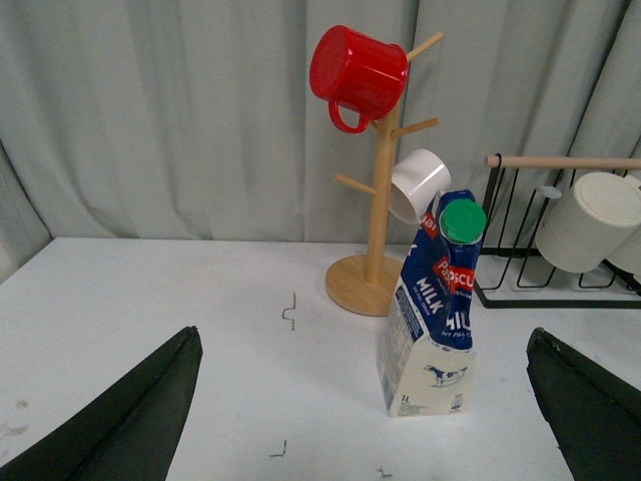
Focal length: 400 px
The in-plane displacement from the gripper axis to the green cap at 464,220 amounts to 9 centimetres to the right and 6 centimetres down.
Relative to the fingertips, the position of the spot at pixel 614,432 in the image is lower.
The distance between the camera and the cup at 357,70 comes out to 36 centimetres.
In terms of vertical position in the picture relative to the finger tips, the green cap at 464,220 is further up.
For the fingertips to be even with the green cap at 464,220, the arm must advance 17 centimetres.
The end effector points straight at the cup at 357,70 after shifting 2 centimetres to the right and 3 centimetres up.
